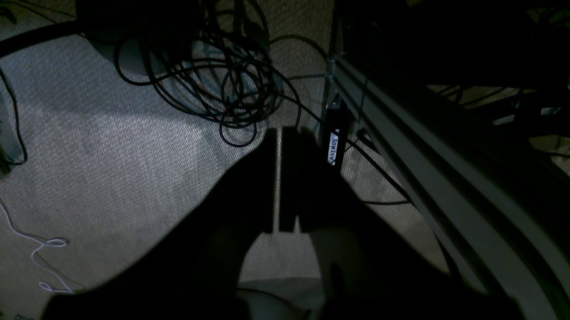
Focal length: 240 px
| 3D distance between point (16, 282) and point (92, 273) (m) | 0.423 |
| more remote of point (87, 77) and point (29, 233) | point (29, 233) |
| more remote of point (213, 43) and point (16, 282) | point (16, 282) |
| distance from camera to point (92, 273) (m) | 1.073 |
